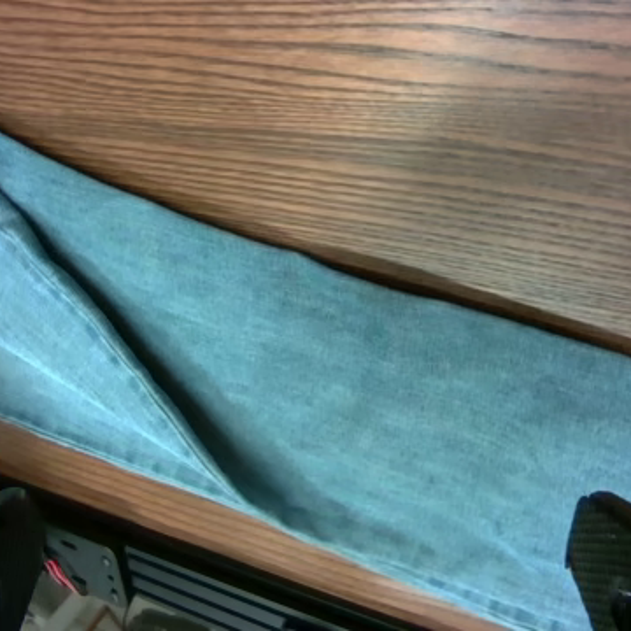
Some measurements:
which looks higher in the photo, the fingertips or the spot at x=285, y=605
the fingertips
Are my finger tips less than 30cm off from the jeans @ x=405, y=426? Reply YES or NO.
YES
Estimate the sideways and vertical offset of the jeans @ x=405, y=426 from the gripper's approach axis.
right 5.0cm, then down 10.0cm
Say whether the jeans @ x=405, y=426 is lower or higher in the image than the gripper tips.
higher
